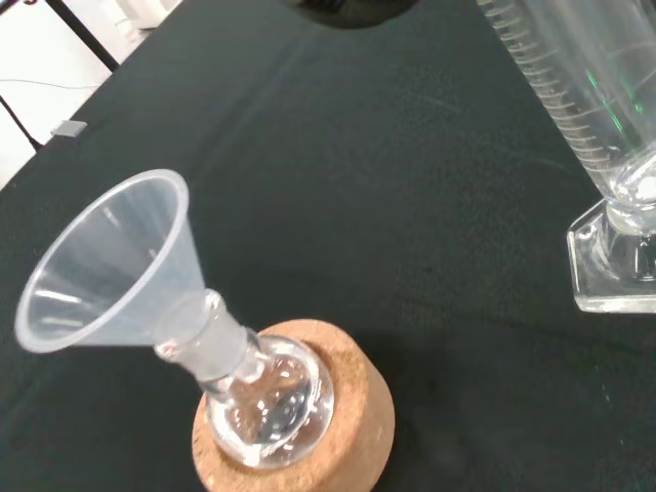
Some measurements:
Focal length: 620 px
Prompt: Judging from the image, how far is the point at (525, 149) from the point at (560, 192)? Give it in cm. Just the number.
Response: 3.9

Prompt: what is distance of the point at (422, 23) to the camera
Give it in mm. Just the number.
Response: 452

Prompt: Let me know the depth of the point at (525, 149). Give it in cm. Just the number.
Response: 32.8

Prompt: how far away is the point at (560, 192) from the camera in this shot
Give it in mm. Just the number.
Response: 300

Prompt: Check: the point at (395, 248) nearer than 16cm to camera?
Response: Nope.

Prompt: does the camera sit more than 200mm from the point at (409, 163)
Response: Yep.

